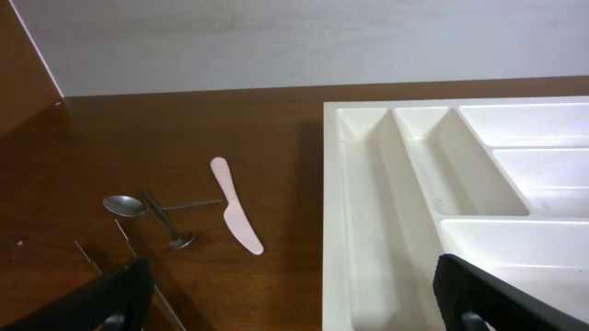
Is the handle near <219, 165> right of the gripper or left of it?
Left.
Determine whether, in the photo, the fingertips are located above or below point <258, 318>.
Above.
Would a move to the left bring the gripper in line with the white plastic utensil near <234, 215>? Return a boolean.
True
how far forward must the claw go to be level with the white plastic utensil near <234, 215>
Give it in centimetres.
19.9 cm.
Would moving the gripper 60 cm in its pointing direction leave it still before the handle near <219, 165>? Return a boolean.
False
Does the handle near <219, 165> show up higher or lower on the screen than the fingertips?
Higher.
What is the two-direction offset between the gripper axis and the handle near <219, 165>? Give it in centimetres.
Left 10.3 cm, down 10.4 cm.
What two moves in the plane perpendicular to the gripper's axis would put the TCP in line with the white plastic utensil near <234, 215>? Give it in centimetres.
Left 6.8 cm, down 12.0 cm.
